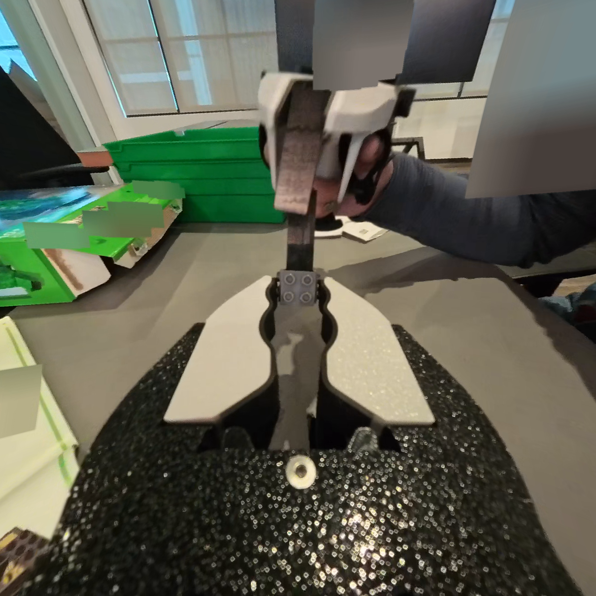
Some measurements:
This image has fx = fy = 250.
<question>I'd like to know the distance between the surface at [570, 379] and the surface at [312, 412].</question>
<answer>192 mm.</answer>
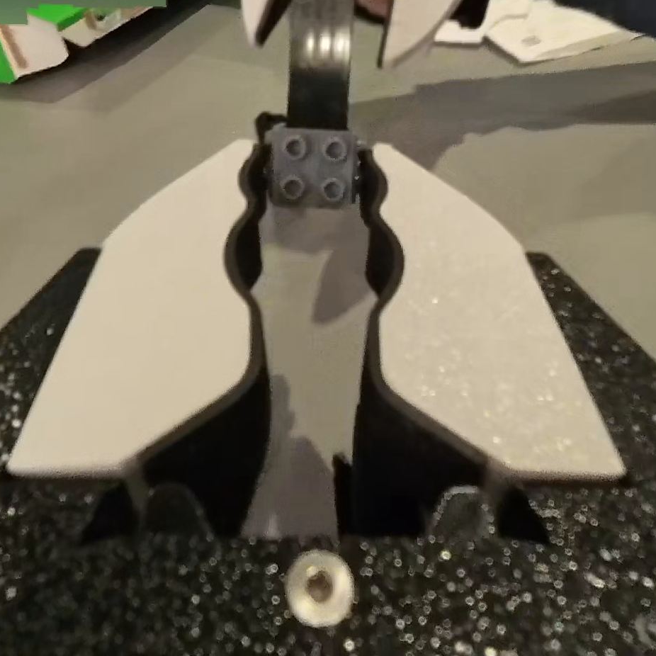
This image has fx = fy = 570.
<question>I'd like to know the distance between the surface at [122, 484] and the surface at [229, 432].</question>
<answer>13 mm.</answer>
